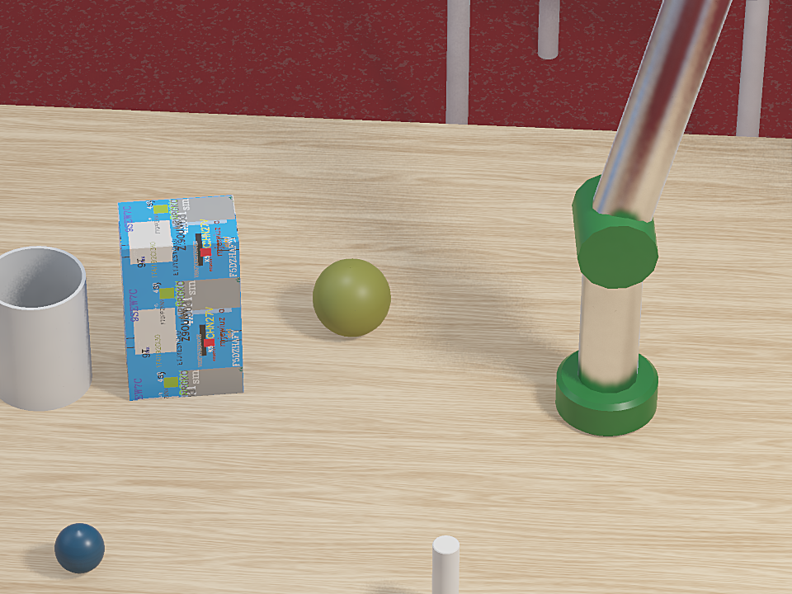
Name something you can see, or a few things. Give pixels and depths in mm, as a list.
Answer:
- ball (79,548): 2889 mm

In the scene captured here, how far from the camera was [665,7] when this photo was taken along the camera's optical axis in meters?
2.81

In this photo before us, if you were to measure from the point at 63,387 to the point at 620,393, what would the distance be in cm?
46.2

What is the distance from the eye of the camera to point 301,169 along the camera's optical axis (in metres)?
3.33

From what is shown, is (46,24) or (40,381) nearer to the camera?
(40,381)

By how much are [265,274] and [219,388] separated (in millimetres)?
166

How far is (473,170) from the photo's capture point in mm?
3327

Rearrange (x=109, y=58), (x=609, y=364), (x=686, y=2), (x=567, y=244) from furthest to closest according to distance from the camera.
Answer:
(x=109, y=58)
(x=567, y=244)
(x=609, y=364)
(x=686, y=2)

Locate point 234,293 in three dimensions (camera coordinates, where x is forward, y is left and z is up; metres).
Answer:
(3.017, 0.132, 0.003)

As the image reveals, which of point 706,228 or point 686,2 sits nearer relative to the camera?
point 686,2

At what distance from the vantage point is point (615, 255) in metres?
2.93

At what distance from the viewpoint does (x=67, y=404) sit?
120.96 inches

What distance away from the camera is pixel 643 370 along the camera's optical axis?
305.6cm

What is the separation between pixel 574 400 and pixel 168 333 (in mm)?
338

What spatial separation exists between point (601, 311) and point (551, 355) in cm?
15.3

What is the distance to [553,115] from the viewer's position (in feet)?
16.31

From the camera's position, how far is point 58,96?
499.9 cm

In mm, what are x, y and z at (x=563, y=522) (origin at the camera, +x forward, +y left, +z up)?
(2963, -134, -181)
